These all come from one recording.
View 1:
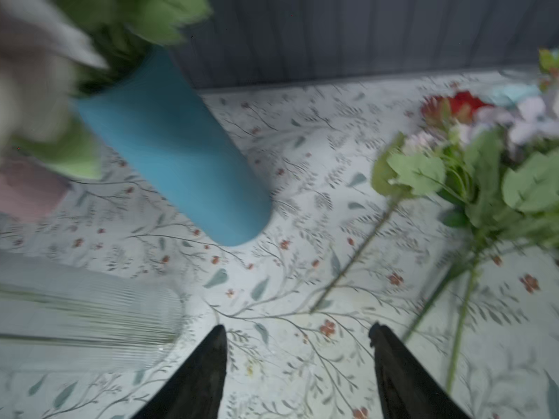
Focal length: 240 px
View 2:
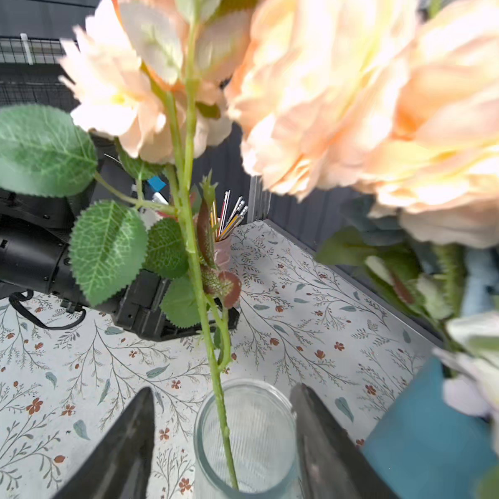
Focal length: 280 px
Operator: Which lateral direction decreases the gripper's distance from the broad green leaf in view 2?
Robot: left
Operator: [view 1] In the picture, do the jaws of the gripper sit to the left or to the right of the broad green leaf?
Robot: left
